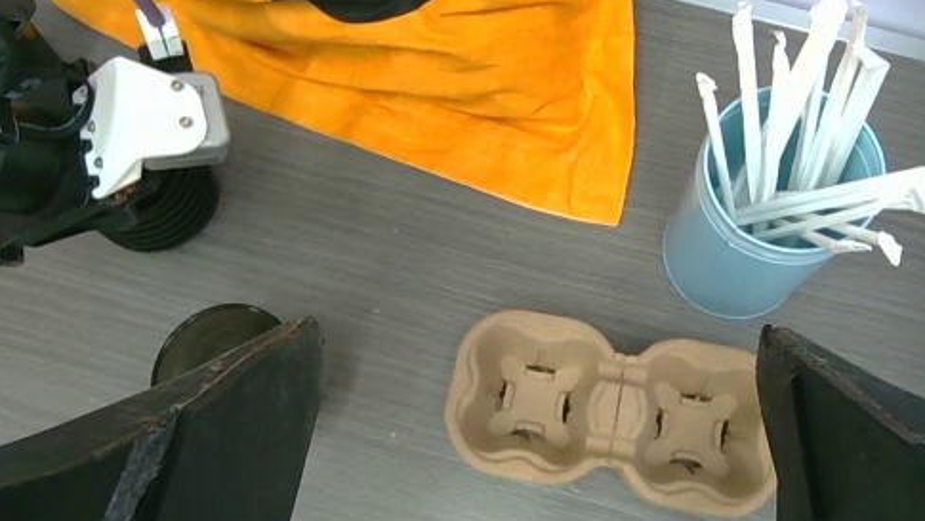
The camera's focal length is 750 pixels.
Measured only along the gripper's pointing direction, how far away from the fingertips is the brown cup carrier? Give it in mm.
Around 166 millimeters.
